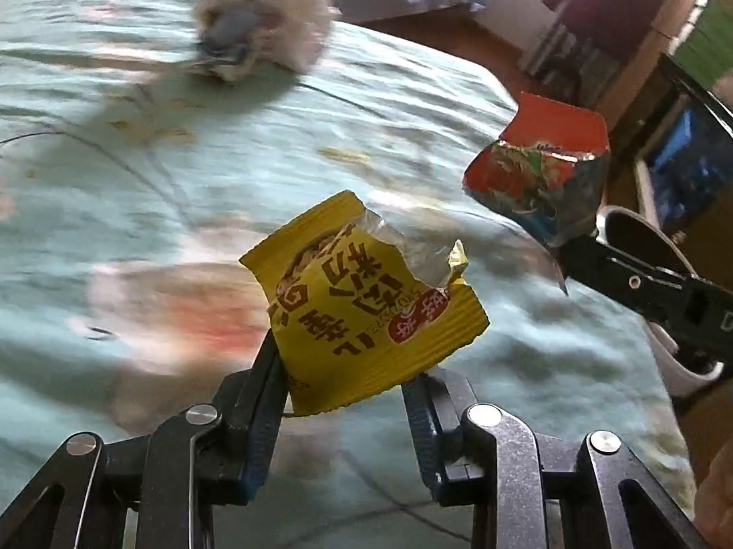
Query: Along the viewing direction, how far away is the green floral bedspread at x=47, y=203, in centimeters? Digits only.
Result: 14.6
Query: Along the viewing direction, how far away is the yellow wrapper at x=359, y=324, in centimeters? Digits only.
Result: 9.9
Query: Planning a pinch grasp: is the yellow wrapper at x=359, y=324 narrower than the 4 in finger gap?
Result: Yes
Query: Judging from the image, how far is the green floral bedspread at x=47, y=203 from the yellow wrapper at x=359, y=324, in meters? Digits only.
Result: 0.145
